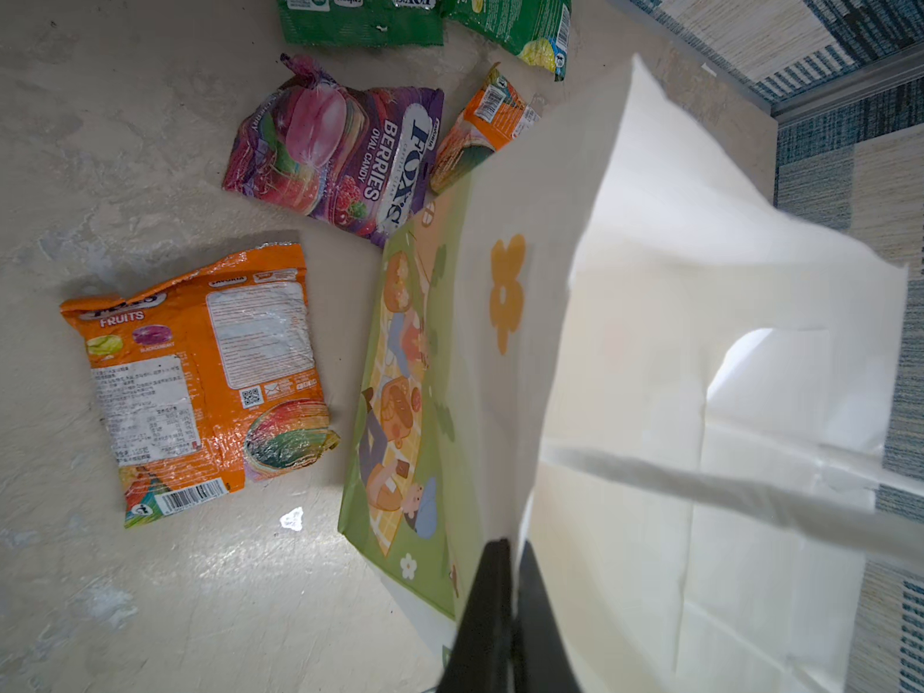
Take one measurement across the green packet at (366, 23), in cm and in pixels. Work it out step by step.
True size ~ 13.3 cm
Edges: (281, 23), (442, 23)
Size in the image = 442 - 281 = 161 px
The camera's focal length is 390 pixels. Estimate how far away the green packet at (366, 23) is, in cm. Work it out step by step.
Depth = focal length * true size / size in the image = 390 * 13.3 / 161 = 32.2 cm
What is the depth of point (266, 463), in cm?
27.4
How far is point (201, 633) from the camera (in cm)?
28.3
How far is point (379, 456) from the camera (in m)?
0.22
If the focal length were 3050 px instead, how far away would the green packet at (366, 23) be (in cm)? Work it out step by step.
Depth = focal length * true size / size in the image = 3050 * 13.3 / 161 = 252.0 cm
